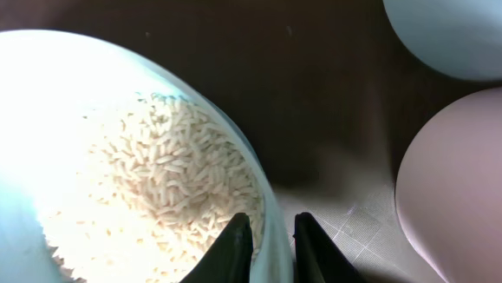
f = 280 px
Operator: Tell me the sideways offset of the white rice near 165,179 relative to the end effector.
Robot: 36 mm to the left
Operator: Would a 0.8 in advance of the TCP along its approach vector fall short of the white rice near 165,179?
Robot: no
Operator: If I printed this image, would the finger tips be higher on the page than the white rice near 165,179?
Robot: no
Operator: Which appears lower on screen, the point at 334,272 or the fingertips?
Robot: the point at 334,272
